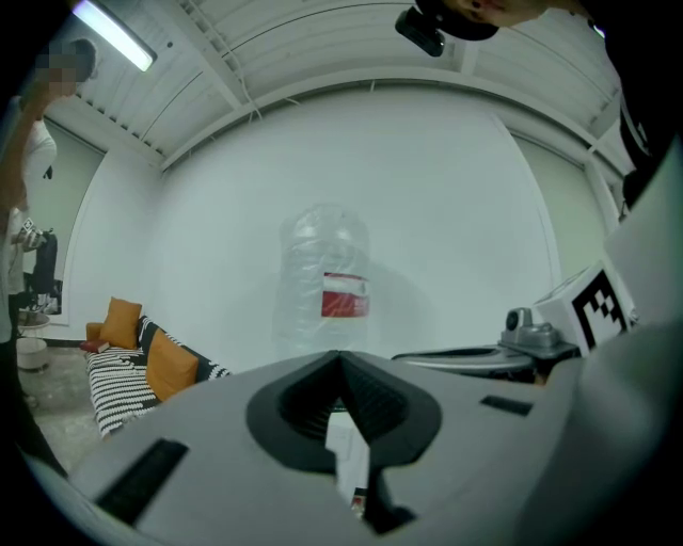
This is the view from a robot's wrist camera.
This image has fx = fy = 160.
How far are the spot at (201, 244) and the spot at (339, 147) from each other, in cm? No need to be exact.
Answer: Close to 110 centimetres.
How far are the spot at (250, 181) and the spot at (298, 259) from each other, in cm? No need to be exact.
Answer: Close to 90 centimetres.
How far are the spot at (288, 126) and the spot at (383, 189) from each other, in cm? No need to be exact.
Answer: Close to 97 centimetres.
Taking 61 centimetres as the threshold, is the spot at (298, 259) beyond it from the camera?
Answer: nope
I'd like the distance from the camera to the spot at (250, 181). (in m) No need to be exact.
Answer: Estimated at 0.89 metres.
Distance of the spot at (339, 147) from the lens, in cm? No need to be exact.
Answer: It's roughly 78 centimetres from the lens.
